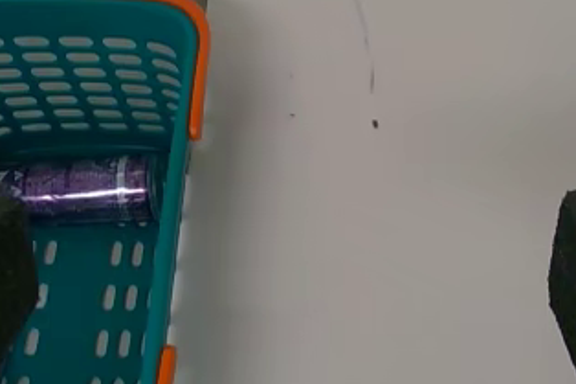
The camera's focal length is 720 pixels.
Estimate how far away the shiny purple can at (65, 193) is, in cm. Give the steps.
Actual size ≈ 4.9 cm
Opposite edges: (64, 162), (66, 223)
Size in the image = sqrt((66 - 64)^2 + (223 - 162)^2) = 61 px
Distance = focal length * actual size / size in the image = 720 * 4.9 / 61 = 57.8 cm
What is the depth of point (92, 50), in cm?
54.3
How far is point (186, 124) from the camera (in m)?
0.431
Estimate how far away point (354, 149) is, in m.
0.496
